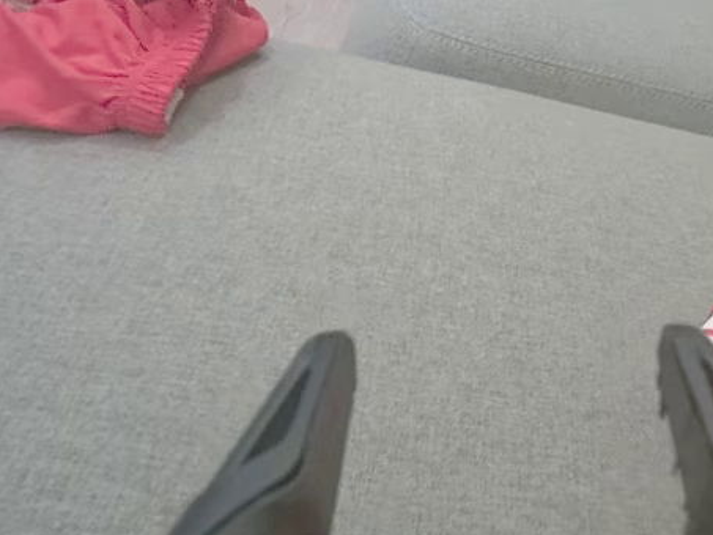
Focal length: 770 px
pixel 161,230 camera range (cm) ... 28.3
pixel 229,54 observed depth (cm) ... 39.6
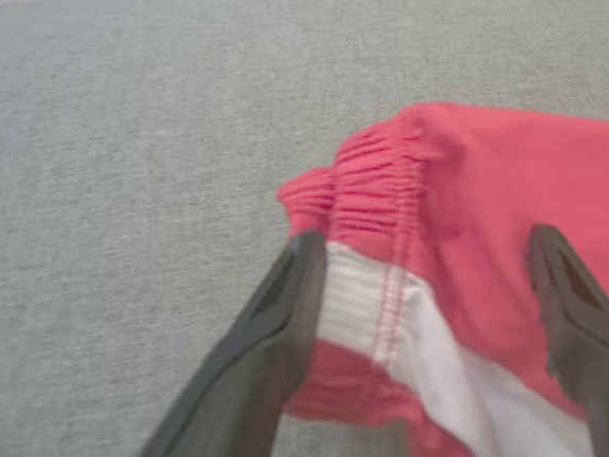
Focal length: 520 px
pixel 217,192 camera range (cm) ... 18.3
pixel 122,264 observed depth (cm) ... 17.2
